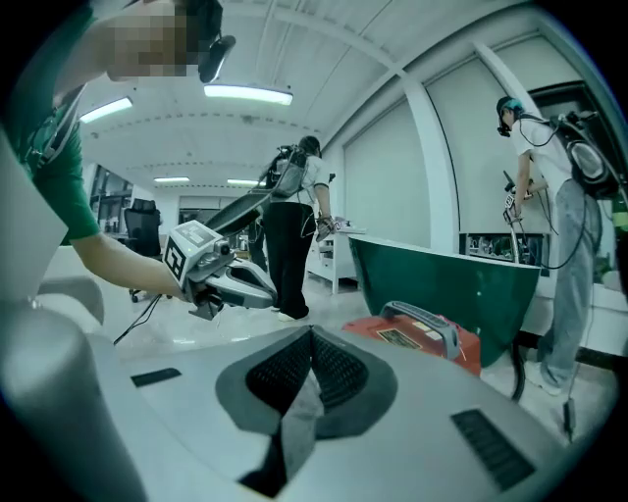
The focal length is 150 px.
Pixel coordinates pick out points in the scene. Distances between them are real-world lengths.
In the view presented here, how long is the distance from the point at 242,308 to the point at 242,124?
9.424ft

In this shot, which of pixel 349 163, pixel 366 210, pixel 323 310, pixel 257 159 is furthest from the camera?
pixel 257 159

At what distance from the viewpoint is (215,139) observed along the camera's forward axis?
2413 millimetres

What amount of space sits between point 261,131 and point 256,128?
40.9 cm

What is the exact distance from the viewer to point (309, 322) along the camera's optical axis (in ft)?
3.423

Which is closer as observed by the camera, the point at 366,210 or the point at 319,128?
the point at 366,210

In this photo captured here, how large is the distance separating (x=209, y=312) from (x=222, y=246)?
11.8cm

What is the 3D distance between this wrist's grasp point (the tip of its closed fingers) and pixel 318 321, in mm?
1051

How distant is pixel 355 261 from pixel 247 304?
2.948ft

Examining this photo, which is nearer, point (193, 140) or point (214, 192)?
point (193, 140)

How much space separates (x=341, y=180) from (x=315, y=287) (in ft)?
6.294

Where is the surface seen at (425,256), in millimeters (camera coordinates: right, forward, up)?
(512, 588, -11)

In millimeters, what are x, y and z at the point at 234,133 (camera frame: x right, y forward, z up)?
(-1643, 2352, 2485)

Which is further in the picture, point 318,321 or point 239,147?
point 239,147

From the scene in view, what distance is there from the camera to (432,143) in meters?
0.962

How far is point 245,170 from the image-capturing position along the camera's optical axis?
387.0 cm

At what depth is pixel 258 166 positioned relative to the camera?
3819 millimetres

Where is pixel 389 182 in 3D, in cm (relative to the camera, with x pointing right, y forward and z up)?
(95.4, 165.8, 90.1)

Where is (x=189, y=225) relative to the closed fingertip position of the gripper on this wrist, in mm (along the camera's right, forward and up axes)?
(-199, 97, 100)

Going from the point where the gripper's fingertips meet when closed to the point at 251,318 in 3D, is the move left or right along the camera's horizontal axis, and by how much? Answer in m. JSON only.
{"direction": "left", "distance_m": 0.470}

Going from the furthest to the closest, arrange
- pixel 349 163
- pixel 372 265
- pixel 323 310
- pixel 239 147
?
pixel 239 147
pixel 349 163
pixel 323 310
pixel 372 265

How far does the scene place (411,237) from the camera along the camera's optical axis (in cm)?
142.3

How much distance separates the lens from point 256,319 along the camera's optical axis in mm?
1038

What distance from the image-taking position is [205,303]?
0.202 meters

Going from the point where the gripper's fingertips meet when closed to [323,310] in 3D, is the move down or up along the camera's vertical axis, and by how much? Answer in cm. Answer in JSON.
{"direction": "down", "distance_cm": 44.5}

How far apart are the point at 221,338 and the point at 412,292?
1105mm

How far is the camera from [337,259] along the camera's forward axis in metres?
1.710
